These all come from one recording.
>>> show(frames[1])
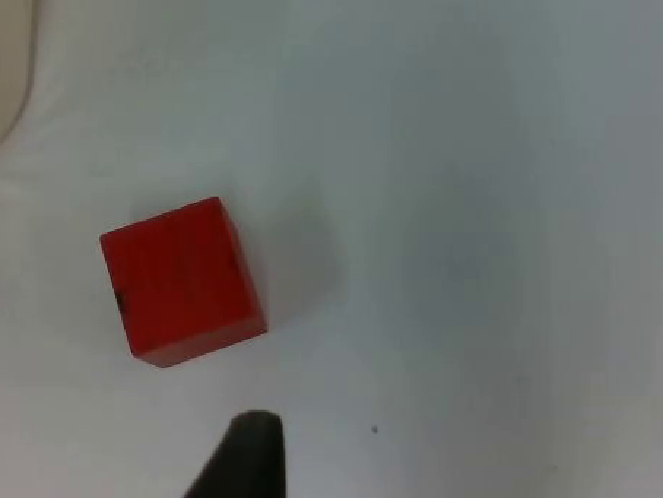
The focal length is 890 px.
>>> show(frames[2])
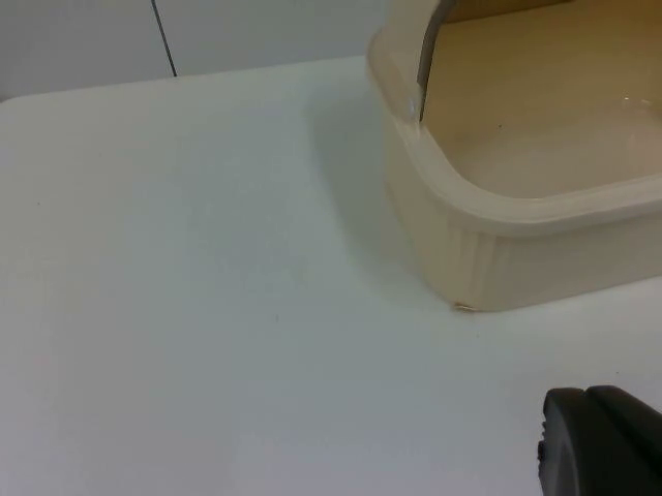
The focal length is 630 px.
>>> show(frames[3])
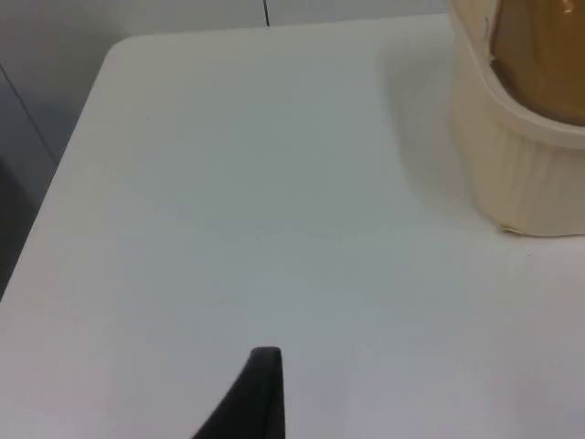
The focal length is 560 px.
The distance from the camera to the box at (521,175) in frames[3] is 44.0cm.
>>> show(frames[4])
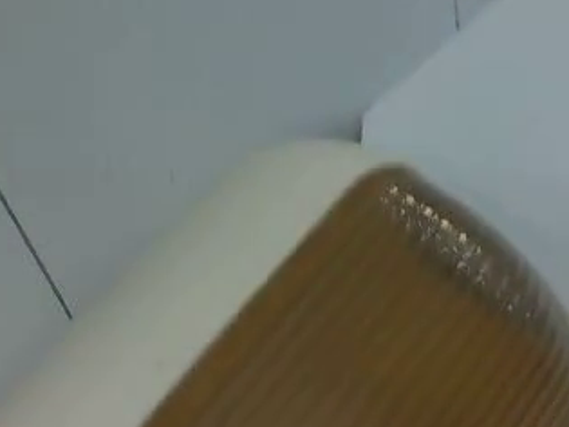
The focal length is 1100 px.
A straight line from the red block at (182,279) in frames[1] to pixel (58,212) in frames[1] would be 9.5cm long.
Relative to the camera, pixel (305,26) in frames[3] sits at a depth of 73.4cm.
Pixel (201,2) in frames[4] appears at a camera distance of 69.7cm.
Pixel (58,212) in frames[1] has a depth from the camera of 40.0cm.
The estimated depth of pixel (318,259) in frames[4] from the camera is 47.0cm.
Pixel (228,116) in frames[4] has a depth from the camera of 76.6cm.
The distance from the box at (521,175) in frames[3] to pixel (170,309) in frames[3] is 30.0cm.
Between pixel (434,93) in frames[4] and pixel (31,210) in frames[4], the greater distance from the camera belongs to pixel (434,93) in frames[4].
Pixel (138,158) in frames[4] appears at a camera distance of 72.1cm.
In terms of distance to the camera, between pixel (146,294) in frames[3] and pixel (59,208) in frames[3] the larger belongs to pixel (59,208) in frames[3].
